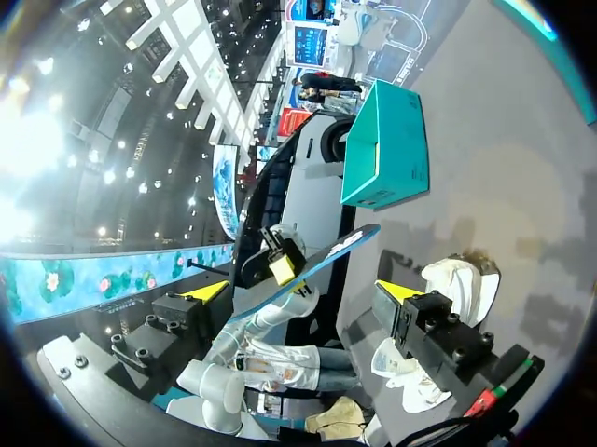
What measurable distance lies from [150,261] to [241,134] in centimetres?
578.5

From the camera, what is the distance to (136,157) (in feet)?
12.952

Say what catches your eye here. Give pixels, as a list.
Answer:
- insole (328,255)

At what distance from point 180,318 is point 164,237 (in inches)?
270.81

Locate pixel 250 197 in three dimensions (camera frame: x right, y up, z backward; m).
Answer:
(-0.731, 0.237, -2.690)

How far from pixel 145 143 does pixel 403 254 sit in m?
6.413

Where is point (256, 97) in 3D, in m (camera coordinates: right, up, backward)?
(-1.956, 5.005, -7.210)

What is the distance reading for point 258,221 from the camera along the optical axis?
109.36 inches

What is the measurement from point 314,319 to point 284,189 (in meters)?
1.934

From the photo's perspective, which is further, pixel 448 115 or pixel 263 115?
pixel 263 115

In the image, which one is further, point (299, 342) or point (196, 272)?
point (196, 272)

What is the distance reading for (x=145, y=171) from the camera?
432.0 cm

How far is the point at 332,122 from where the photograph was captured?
9.421 feet

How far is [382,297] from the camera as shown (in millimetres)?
95

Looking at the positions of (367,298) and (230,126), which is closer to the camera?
(367,298)

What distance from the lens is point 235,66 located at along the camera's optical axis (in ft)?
21.004

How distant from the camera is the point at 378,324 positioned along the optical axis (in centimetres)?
50.6

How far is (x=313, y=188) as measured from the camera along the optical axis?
2.739 meters
